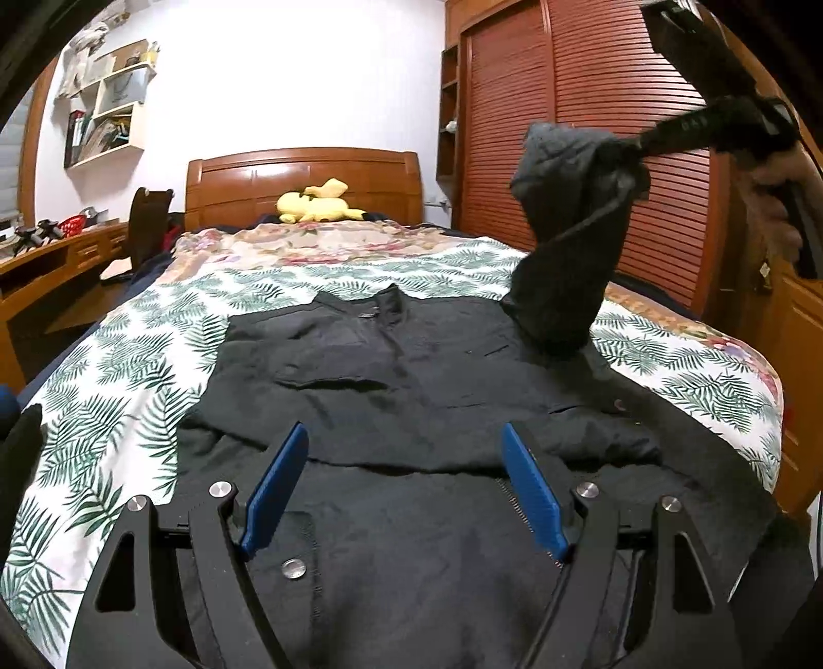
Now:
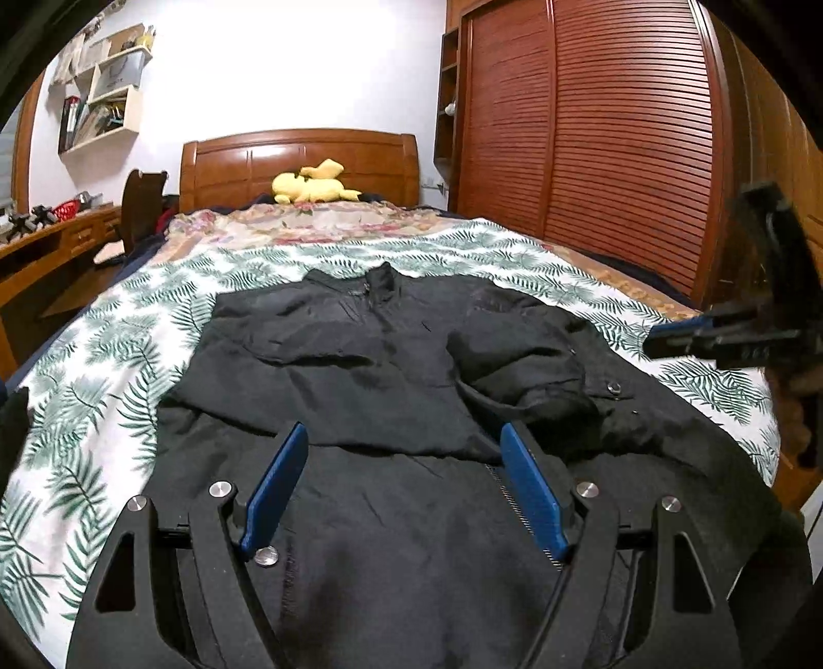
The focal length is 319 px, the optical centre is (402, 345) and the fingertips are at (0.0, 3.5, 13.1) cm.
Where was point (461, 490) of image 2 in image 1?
[474, 505]
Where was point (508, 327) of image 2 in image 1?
[513, 347]
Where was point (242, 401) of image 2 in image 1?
[261, 423]
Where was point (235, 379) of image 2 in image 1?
[254, 402]
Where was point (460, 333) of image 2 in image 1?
[466, 354]
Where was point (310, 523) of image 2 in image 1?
[332, 538]
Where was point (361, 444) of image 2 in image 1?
[379, 464]
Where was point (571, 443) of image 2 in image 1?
[574, 455]
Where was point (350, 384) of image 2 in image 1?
[366, 407]
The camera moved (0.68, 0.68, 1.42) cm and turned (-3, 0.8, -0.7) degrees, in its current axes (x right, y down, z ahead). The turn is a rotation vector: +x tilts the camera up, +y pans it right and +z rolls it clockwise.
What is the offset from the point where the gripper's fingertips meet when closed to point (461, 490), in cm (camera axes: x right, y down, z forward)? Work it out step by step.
In image 1: (474, 505)
Lens distortion: too large to triangulate
Estimated depth ≈ 17.9 cm
Right of the camera ≈ 3.6 cm
Down from the camera ≈ 8.9 cm
From the fingertips = (right, down, depth) - fingertips = (3.6, 8.9, 17.9) - (0.0, 3.5, 13.1) = (3.6, 5.4, 4.8) cm
Is that point where the fingertips would close? no
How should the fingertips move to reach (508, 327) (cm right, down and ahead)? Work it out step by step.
In image 1: (513, 347)
Lens distortion: small
Corrected for the turn = (513, 347) rotated by (3, -0.8, 0.7) degrees = (508, 332)
Parallax in y = 332 - 327 = 5 px, too small to triangulate
Estimated depth ≈ 25.2 cm
Right of the camera ≈ 8.7 cm
Down from the camera ≈ -1.5 cm
From the fingertips = (right, down, depth) - fingertips = (8.7, -1.5, 25.2) - (0.0, 3.5, 13.1) = (8.7, -5.0, 12.1) cm
Is that point where the fingertips would close? no
